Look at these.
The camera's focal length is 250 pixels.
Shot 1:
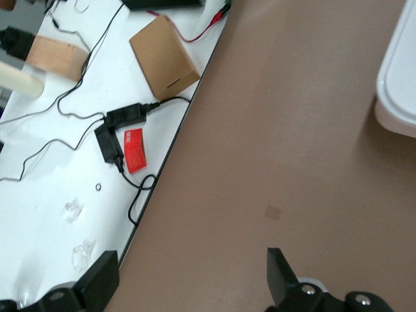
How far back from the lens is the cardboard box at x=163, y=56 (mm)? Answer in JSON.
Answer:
{"answer_mm": 623}
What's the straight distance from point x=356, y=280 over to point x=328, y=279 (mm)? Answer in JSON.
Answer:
{"answer_mm": 46}
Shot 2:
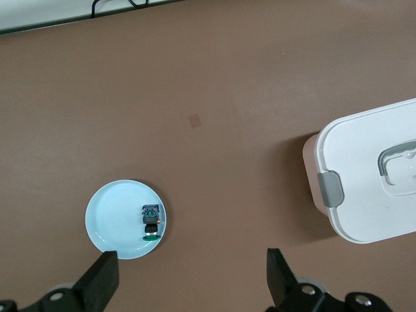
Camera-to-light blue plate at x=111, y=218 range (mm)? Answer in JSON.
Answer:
{"answer_mm": 591}
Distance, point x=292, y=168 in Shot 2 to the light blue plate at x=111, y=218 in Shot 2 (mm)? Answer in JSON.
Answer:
{"answer_mm": 445}
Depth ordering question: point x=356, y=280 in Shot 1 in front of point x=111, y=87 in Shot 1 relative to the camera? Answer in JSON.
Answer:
{"answer": true}
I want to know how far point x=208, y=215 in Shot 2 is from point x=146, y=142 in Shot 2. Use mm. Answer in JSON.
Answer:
{"answer_mm": 227}
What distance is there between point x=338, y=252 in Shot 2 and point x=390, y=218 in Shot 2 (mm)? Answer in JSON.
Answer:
{"answer_mm": 194}
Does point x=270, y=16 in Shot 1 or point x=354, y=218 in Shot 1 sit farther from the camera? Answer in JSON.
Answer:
{"answer": "point x=270, y=16 in Shot 1"}
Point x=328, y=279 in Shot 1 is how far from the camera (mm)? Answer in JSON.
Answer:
{"answer_mm": 465}
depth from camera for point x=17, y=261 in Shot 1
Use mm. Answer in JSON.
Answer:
{"answer_mm": 760}
